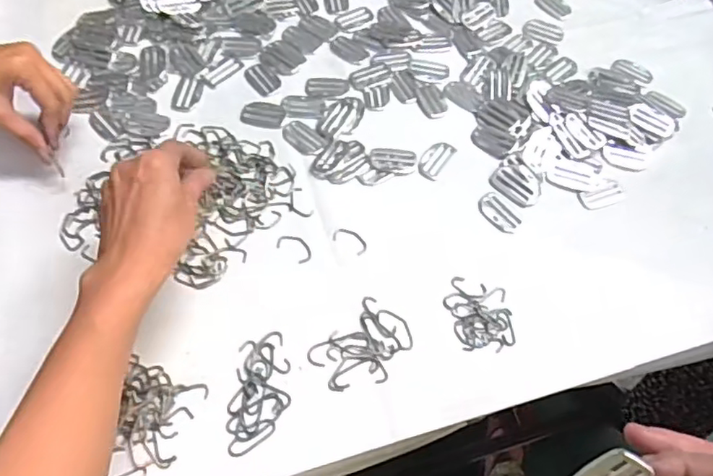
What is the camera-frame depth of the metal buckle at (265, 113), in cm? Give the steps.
Edges: (241, 111), (284, 118)
Actual span parallel to the image plane ≈ 4.5 cm
Span in the image = √((284 − 241)² + (118 − 111)²) = 44 px
Focal length ≈ 570 px
Distance from the camera = focal length × actual span / span in the image = 570 × 4.5 / 44 = 58.3 cm
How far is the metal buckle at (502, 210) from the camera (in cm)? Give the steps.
Edges: (481, 197), (518, 228)
Actual span parallel to the image plane ≈ 4.6 cm
Span in the image = √((518 − 481)² + (228 − 197)²) = 48 px
Distance from the camera = focal length × actual span / span in the image = 570 × 4.6 / 48 = 54.6 cm
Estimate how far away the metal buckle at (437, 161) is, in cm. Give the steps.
Edges: (447, 143), (422, 176)
Actual span parallel to the image plane ≈ 4.2 cm
Span in the image = √((447 − 422)² + (176 − 143)²) = 41 px
Distance from the camera = focal length × actual span / span in the image = 570 × 4.2 / 41 = 58.4 cm
